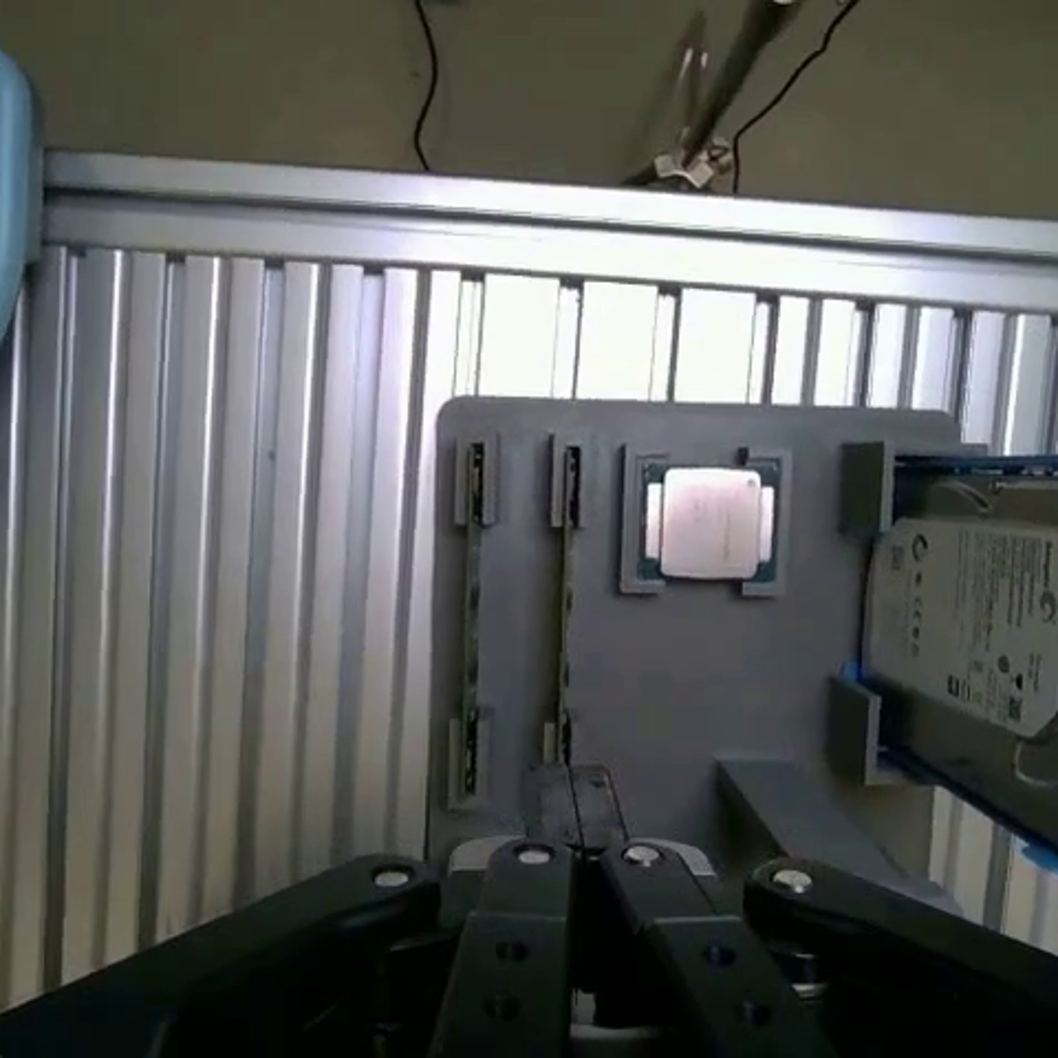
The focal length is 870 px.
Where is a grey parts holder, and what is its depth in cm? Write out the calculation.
Position in the image: (660, 682)
Endpoints: (435, 625), (856, 639)
Size in the image = √((856 − 435)² + (639 − 625)²) = 421 px
True size ≈ 17.0 cm
Distance = focal length × true size ÷ size in the image = 870 × 17.0 ÷ 421 = 35.1 cm
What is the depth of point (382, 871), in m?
0.105
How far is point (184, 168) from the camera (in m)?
0.339
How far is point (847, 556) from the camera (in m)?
0.346
